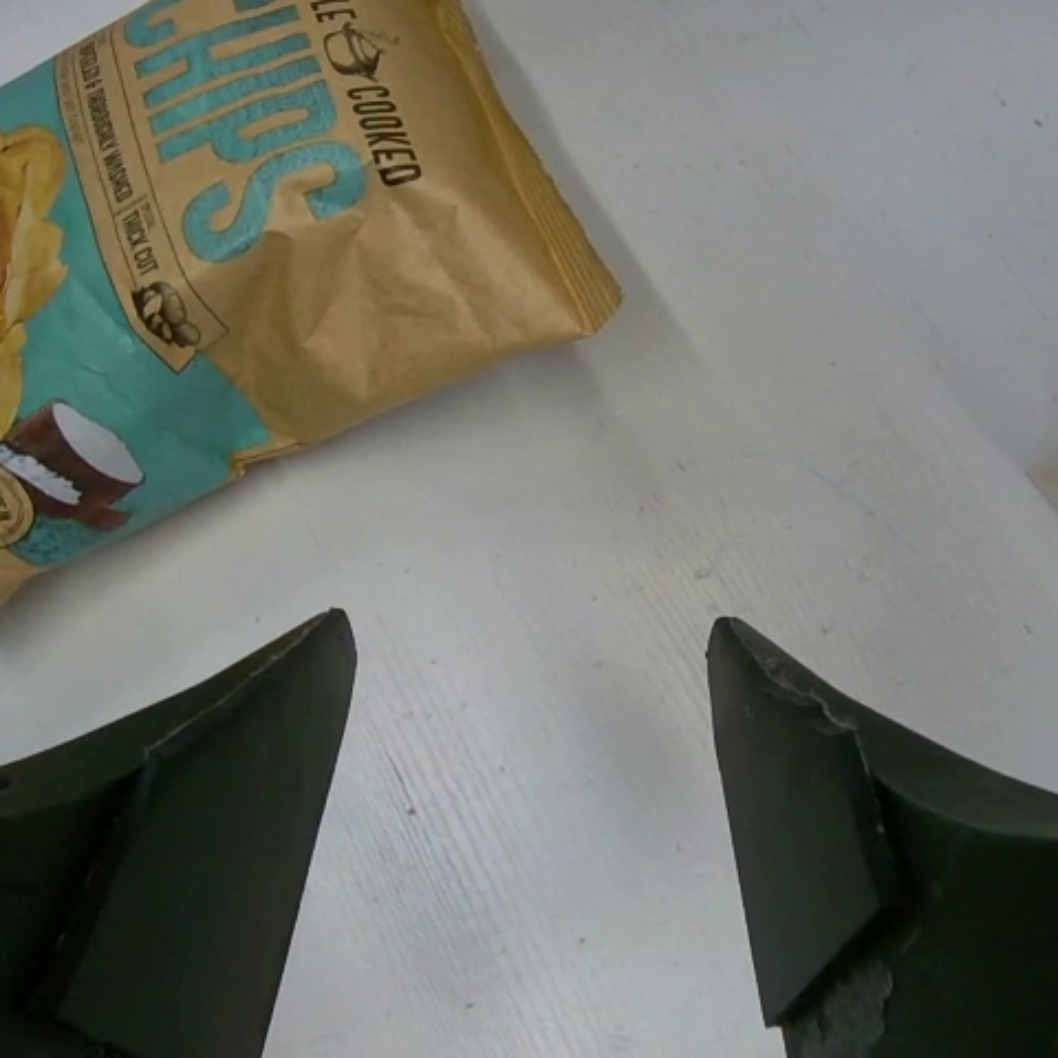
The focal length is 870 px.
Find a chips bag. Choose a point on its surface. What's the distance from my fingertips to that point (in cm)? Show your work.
Where the fingertips would meet: pixel (528, 638), depth ≈ 14.9 cm
Chips bag: pixel (239, 225), depth ≈ 24.0 cm
Ahead = object depth − fingertip depth = 24.0 − 14.9 = 9.1 cm
Right of the fingertips ≈ -8.5 cm
Down from the fingertips ≈ -10.5 cm
Total distance = √(ahead² + right² + down²) = √(9.1² + (-8.5)² + (-10.5)²) = 16.3 cm
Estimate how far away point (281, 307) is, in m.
0.26
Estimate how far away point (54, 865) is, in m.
0.06
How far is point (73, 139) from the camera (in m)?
0.26
